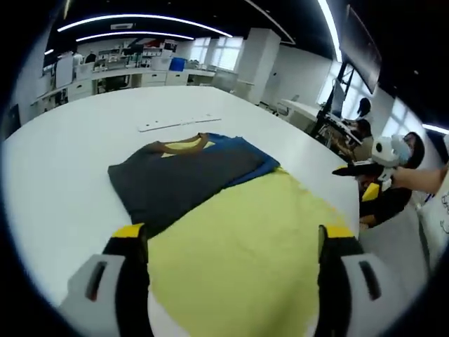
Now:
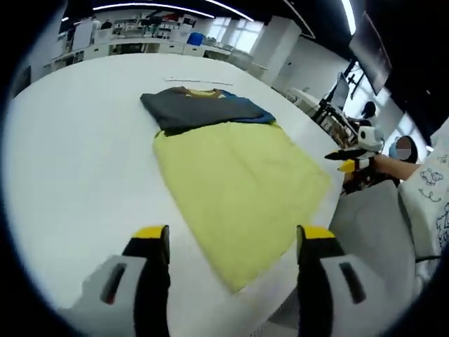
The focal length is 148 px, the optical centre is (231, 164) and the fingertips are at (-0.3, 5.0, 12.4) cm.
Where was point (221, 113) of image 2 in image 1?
[211, 178]
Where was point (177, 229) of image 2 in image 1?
out of view
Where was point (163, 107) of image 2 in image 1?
[137, 190]
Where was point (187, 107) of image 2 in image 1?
[167, 179]
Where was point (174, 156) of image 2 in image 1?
[160, 267]
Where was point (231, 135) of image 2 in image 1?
[227, 208]
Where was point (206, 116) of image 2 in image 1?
[194, 191]
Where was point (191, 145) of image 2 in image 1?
[180, 244]
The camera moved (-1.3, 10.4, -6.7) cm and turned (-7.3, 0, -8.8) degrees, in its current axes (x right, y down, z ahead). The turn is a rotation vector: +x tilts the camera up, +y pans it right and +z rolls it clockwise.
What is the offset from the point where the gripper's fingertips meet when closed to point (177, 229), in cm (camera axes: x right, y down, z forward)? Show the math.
Match in image 1: out of view, so can't triangulate
Depth ≈ 14.3 cm
Right of the camera ≈ -5.8 cm
Down from the camera ≈ 7.1 cm
From the fingertips = (right, down, depth) - fingertips = (-5.8, 7.1, 14.3) - (-0.3, 5.0, 12.4) = (-5.5, 2.1, 1.9) cm
If I closed now, would that point be between the fingertips? no
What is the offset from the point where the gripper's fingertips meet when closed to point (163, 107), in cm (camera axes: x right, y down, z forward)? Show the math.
Match in image 1: (137, 190)
Lens distortion: too large to triangulate
Depth ≈ 26.8 cm
Right of the camera ≈ -14.0 cm
Down from the camera ≈ -11.7 cm
From the fingertips = (right, down, depth) - fingertips = (-14.0, -11.7, 26.8) - (-0.3, 5.0, 12.4) = (-13.7, -16.7, 14.4) cm
If I closed now, would that point be between the fingertips? no
